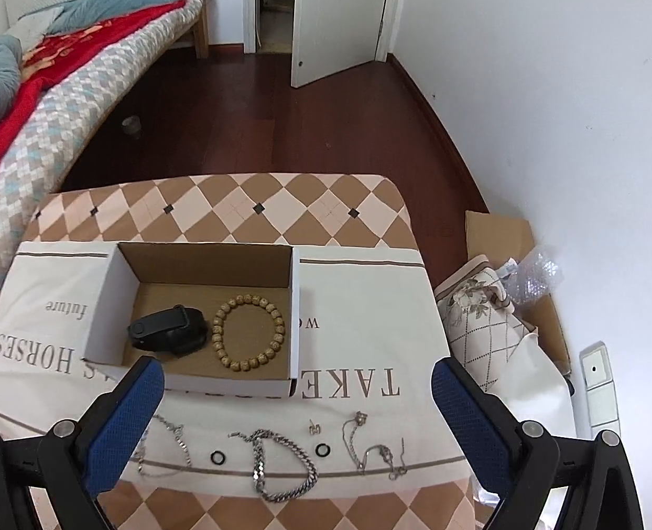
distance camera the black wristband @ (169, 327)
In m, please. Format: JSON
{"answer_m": 0.247}
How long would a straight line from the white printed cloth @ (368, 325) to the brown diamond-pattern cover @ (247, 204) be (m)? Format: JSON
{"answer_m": 0.210}
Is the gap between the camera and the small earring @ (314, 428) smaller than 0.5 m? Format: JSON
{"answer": true}
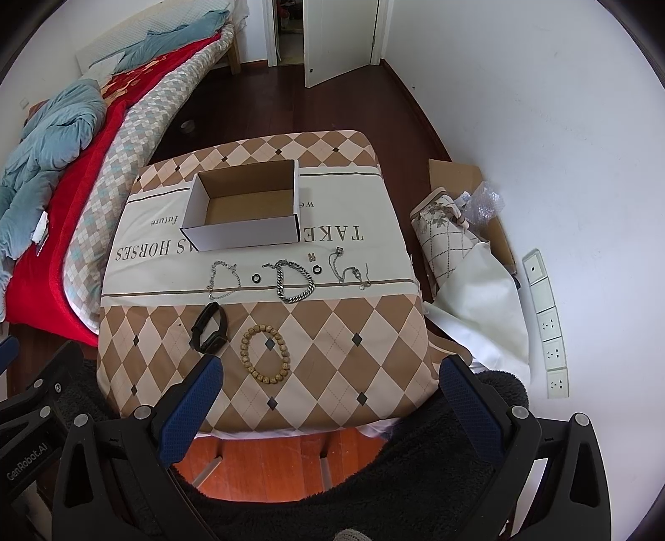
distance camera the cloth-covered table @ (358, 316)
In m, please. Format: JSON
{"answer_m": 0.362}
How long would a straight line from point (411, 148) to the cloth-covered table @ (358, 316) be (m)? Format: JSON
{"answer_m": 1.145}
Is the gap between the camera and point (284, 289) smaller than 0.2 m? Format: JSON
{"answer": false}
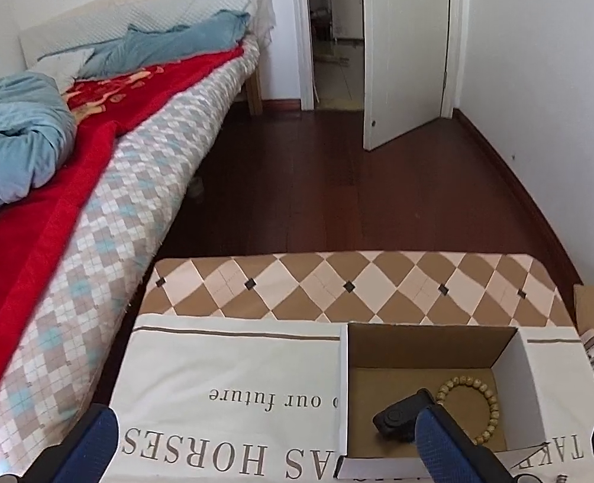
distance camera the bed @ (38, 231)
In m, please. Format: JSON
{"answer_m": 0.475}
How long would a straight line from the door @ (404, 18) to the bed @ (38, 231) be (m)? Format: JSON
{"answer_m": 1.648}
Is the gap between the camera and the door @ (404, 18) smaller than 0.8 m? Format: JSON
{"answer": false}
